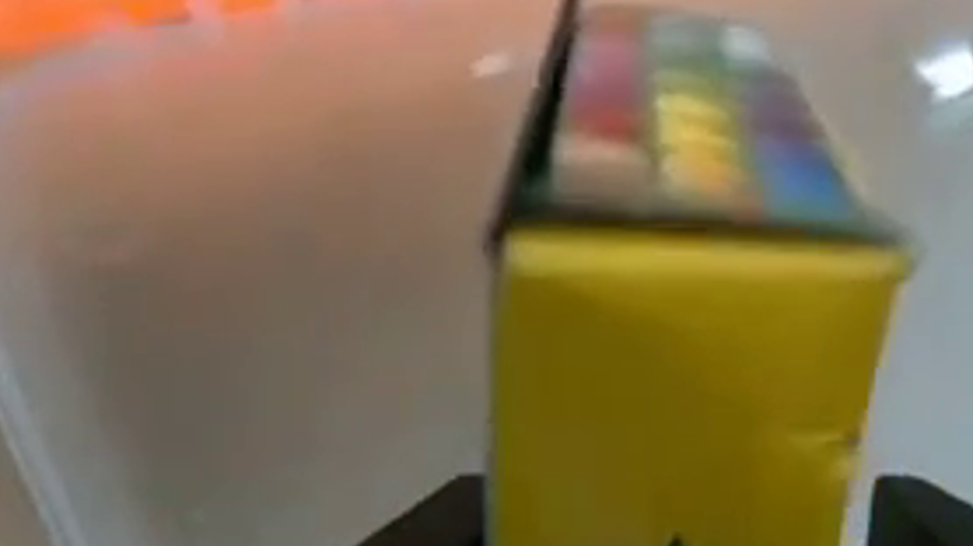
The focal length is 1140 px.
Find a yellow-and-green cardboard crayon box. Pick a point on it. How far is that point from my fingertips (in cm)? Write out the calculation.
Where the fingertips would meet: at (707, 533), depth ≈ 11.0 cm
Yellow-and-green cardboard crayon box: at (701, 260), depth ≈ 7.0 cm
Forward = object depth - fingertip depth = 7.0 - 11.0 = -4.0 cm
Right of the fingertips ≈ -0.4 cm
Down from the fingertips ≈ -2.4 cm
Straight-line distance = √(forward² + right² + down²) = √((-4.0)² + (-0.4)² + (-2.4)²) = 4.7 cm
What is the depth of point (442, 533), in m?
0.088
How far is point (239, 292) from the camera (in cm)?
16.2
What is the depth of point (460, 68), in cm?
17.5
